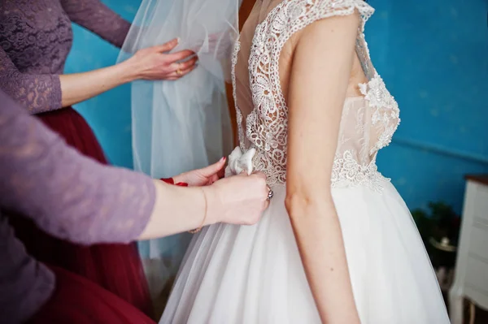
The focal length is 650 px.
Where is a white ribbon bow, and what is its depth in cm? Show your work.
Location: (240, 162)
Edges: (225, 175), (254, 149)
Apparent size = √((254 − 225)² + (175 − 149)²) = 39 px
Actual size ≈ 5.7 cm
Distance from the camera = focal length × actual size ÷ apparent size = 650 × 5.7 ÷ 39 = 95.0 cm
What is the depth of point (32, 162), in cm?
68.8
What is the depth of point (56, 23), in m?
1.124
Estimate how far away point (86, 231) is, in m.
0.715
